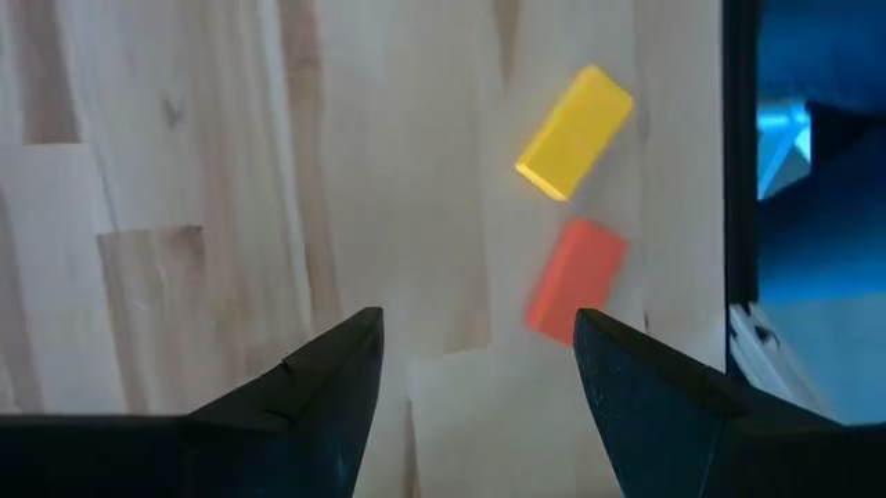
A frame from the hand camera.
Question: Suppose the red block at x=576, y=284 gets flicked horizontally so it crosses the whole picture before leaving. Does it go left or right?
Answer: Left

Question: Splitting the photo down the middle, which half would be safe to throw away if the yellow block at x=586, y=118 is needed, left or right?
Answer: Left

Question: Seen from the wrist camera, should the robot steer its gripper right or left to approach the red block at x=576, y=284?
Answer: Right

